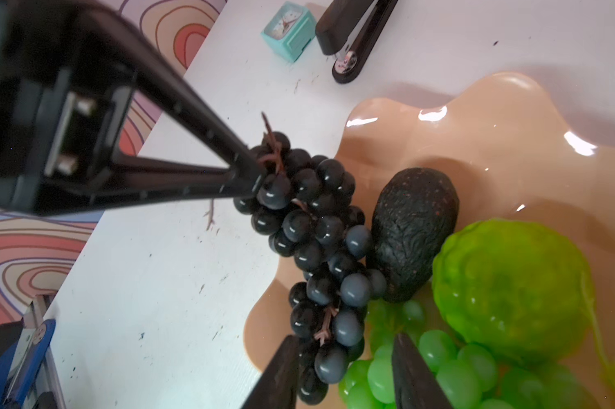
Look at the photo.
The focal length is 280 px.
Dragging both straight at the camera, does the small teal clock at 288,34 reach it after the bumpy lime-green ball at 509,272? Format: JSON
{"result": "yes"}
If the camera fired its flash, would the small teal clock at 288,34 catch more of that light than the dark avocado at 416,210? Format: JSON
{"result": "no"}
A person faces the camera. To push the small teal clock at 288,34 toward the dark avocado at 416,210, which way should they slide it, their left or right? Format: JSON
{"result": "left"}
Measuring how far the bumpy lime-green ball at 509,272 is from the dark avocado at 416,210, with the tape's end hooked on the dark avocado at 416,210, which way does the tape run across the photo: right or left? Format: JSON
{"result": "right"}
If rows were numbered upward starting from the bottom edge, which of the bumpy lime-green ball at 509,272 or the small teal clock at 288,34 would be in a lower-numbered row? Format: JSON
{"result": "the bumpy lime-green ball"}
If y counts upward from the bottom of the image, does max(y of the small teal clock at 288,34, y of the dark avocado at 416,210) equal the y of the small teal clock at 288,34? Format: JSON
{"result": "yes"}
